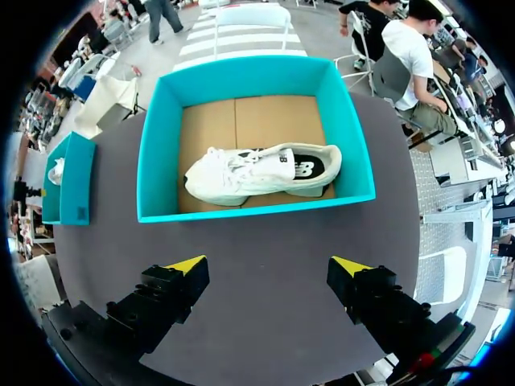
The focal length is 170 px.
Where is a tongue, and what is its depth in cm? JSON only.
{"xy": [279, 164], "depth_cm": 25.8}
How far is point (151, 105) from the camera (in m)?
0.226
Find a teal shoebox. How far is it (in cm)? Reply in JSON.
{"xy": [226, 80], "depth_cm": 29.9}
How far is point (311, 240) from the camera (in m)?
0.352
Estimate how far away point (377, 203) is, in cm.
36.8
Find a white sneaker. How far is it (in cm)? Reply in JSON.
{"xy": [224, 177], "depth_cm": 27.1}
